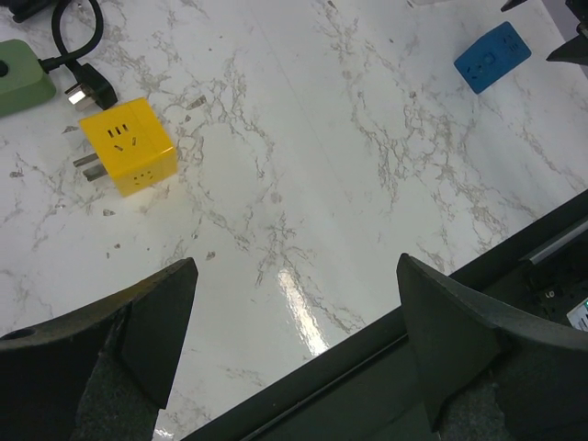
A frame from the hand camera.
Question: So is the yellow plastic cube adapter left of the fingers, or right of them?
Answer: left

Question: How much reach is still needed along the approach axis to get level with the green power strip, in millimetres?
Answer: 211

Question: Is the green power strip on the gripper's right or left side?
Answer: left

